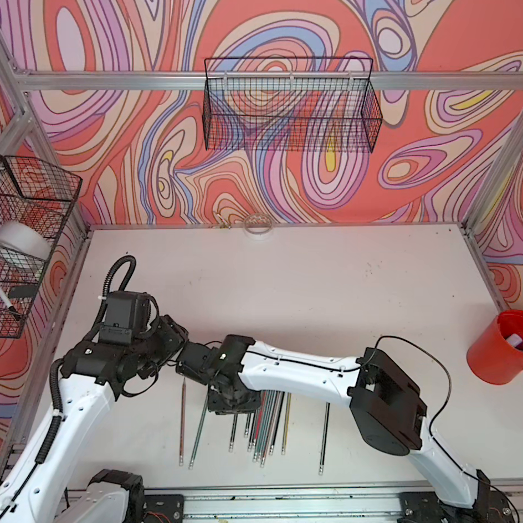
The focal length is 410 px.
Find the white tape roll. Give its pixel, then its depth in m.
(22, 237), 0.752 m
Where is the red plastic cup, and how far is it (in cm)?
(514, 340), 90.6 cm
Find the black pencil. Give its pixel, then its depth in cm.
(322, 460), 81.4 cm
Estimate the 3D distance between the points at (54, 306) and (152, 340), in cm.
56.8
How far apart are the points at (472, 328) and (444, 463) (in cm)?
52.6
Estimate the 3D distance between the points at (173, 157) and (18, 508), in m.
0.864
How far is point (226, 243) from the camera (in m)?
1.232
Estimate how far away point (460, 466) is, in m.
0.627
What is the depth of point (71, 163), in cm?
109.1
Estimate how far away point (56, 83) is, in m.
0.893
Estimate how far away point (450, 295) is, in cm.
106.4
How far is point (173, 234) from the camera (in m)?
1.233
